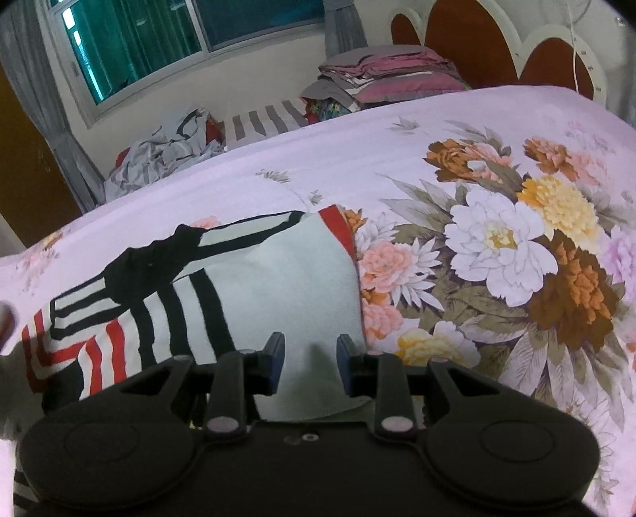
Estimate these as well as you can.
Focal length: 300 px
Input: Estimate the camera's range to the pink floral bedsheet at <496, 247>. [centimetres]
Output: 23.8 cm.
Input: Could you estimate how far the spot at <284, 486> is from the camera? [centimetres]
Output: 4.0 cm.
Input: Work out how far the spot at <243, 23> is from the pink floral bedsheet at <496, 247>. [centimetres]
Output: 183.2 cm.
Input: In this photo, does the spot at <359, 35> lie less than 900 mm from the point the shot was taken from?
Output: No.
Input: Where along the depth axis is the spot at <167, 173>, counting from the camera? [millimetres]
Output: 1087 mm.
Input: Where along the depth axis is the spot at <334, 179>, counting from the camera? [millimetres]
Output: 357 mm.
